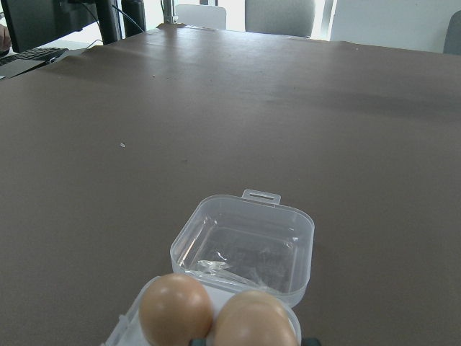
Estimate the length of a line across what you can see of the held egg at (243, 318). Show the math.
Actual size ≈ 3.9 cm
Endpoints: (217, 318), (288, 318)
Size in the image = 288 − 217 = 71 px
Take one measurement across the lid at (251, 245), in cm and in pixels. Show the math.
Actual size ≈ 10.5 cm
Endpoints: (183, 228), (311, 260)
Size in the image = √((311 − 183)² + (260 − 228)²) = 132 px
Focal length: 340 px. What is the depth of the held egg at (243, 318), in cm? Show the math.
Depth = focal length × actual size / size in the image = 340 × 3.9 / 71 = 18.7 cm
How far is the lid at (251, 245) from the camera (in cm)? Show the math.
Depth = focal length × actual size / size in the image = 340 × 10.5 / 132 = 27.0 cm
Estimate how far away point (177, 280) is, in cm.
18.7
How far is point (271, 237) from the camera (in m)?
0.300
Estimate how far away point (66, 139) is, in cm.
44.3
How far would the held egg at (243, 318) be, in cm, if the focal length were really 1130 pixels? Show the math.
Depth = focal length × actual size / size in the image = 1130 × 3.9 / 71 = 62.1 cm
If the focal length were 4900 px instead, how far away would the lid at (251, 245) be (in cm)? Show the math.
Depth = focal length × actual size / size in the image = 4900 × 10.5 / 132 = 389.8 cm
